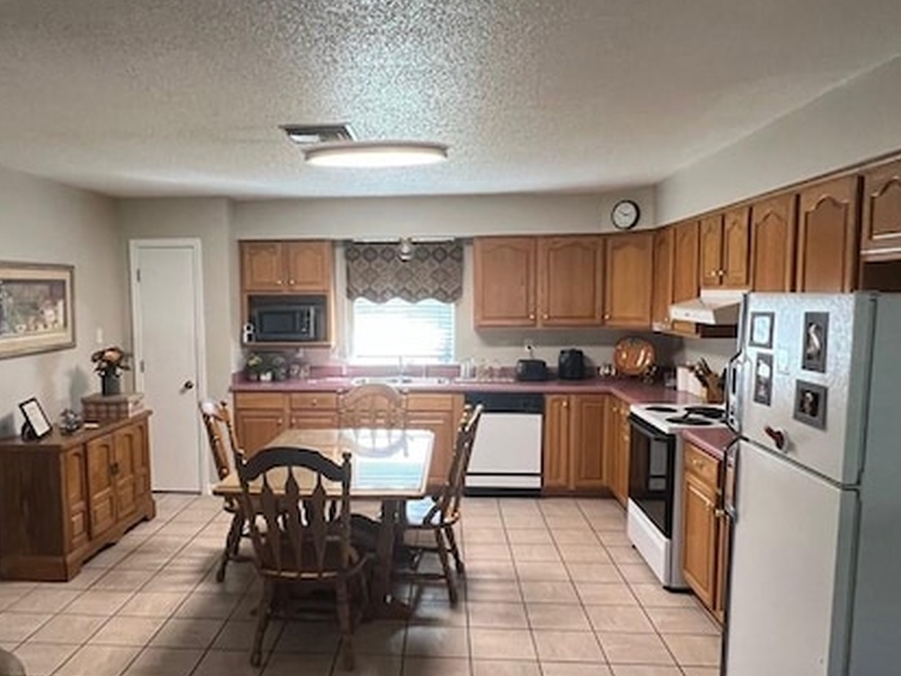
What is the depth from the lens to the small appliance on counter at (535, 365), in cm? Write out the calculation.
Edges: (530, 342), (530, 382)
Actual size across the view ≈ 32.6 cm
Size in pixels = 382 - 342 = 40 px
Focal length ≈ 720 px
Distance = focal length * actual size / size in pixels = 720 * 32.6 / 40 = 586.8 cm
